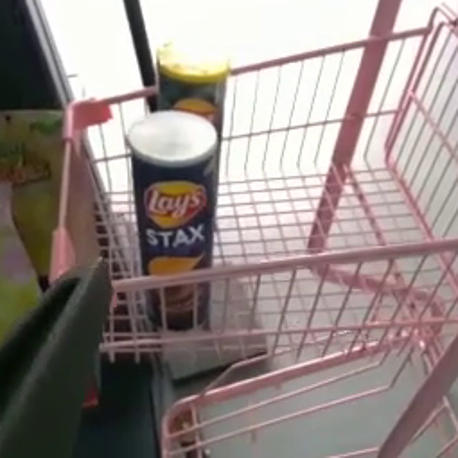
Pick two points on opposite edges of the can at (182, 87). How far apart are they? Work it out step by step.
Real size ≈ 6.3 cm
Endpoints: (158, 84), (226, 93)
Size in pixels = √((226 - 158)² + (93 - 84)²) = 69 px
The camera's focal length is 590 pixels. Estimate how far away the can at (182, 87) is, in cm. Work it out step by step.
Depth = focal length · real size / size in pixels = 590 · 6.3 / 69 = 53.9 cm
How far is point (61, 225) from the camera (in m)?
0.514
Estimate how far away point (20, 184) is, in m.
0.712
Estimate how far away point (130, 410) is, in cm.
107.5
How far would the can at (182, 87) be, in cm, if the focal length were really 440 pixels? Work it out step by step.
Depth = focal length · real size / size in pixels = 440 · 6.3 / 69 = 40.2 cm
